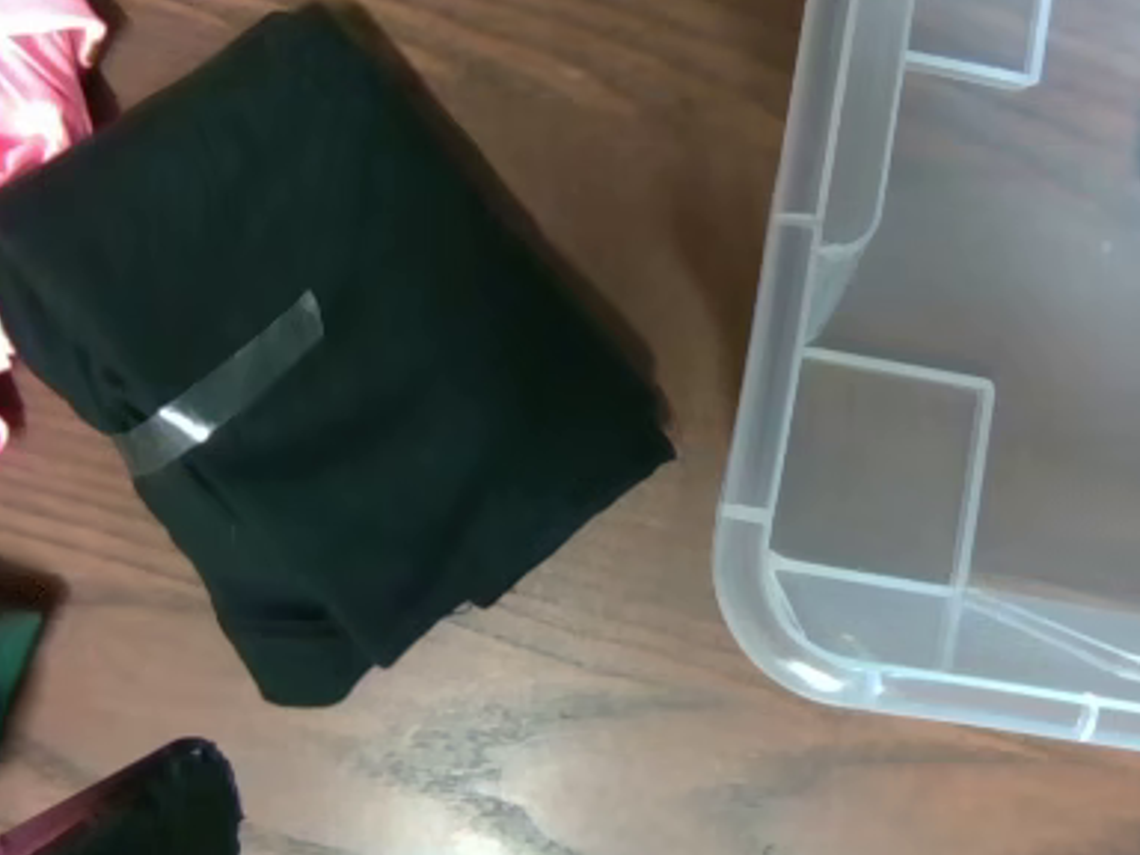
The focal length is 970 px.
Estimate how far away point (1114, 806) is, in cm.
31.4
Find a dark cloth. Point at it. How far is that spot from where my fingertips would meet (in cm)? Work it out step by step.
Where the fingertips would meet: at (665, 785), depth ≈ 9.5 cm
Dark cloth: at (452, 431), depth ≈ 26.7 cm
Ahead = object depth - fingertip depth = 26.7 - 9.5 = 17.2 cm
Right of the fingertips ≈ -6.1 cm
Down from the fingertips ≈ -3.7 cm
Straight-line distance = sqrt(ahead^2 + right^2 + down^2) = sqrt(17.2^2 + (-6.1)^2 + (-3.7)^2) = 18.6 cm
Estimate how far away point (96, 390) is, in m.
0.26
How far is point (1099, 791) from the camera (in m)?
0.31
